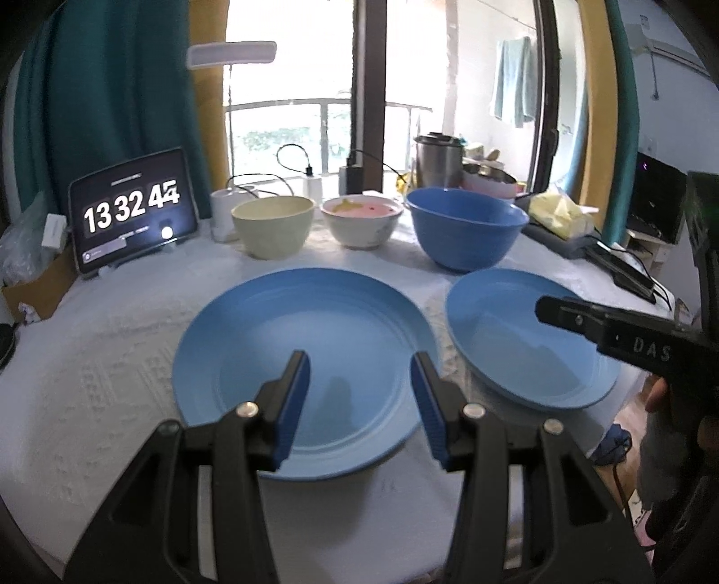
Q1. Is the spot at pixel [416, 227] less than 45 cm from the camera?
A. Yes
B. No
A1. A.

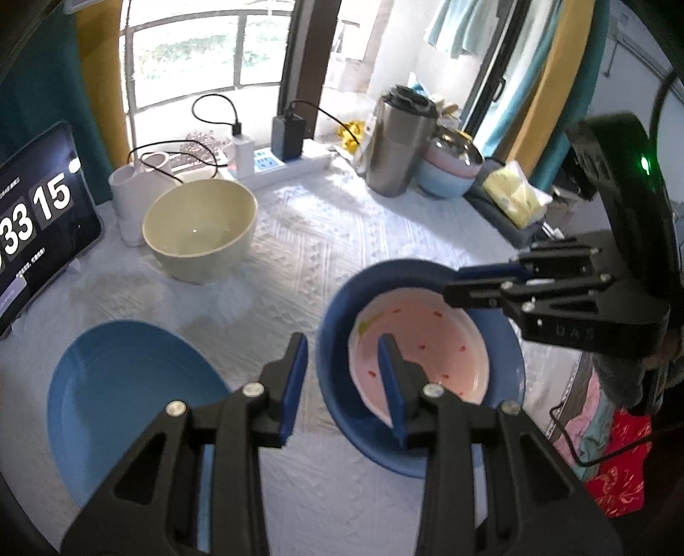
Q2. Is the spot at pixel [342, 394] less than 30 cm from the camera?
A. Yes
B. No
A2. A.

